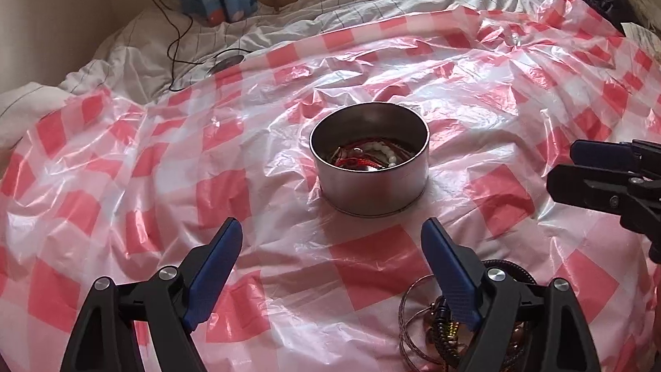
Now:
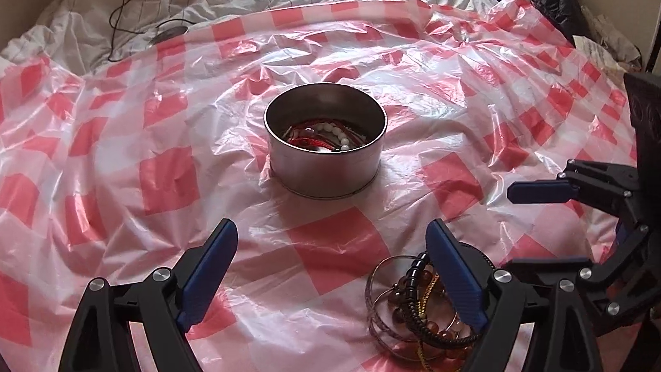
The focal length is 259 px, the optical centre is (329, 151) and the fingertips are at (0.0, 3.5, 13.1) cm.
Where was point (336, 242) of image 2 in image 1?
[376, 259]
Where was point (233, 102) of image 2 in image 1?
[286, 126]
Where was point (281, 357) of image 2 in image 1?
[306, 366]
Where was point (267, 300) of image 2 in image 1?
[303, 312]
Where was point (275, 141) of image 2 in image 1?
[319, 161]
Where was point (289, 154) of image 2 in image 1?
[332, 174]
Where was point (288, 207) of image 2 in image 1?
[334, 225]
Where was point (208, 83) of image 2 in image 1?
[264, 109]
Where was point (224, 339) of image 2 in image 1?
[257, 344]
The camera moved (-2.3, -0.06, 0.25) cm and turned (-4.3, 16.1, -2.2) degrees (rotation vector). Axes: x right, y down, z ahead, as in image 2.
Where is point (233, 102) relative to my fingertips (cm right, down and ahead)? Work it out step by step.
Same point in image 1: (286, 126)
Lens distortion: too large to triangulate
Estimated depth ≈ 26.1 cm
Right of the camera ≈ -10.4 cm
Down from the camera ≈ -5.3 cm
From the fingertips = (right, down, depth) − fingertips = (-10.4, -5.3, 26.1) − (0.0, 3.5, 13.1) = (-10.4, -8.8, 13.0) cm
Between the fingers? no
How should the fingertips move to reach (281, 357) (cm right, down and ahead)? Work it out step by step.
Same point in image 1: (306, 366)
Lens distortion: too large to triangulate
Estimated depth ≈ 11.1 cm
Right of the camera ≈ -2.8 cm
Down from the camera ≈ 11.7 cm
From the fingertips = (right, down, depth) − fingertips = (-2.8, 11.7, 11.1) − (0.0, 3.5, 13.1) = (-2.8, 8.2, -2.0) cm
Between the fingers? no
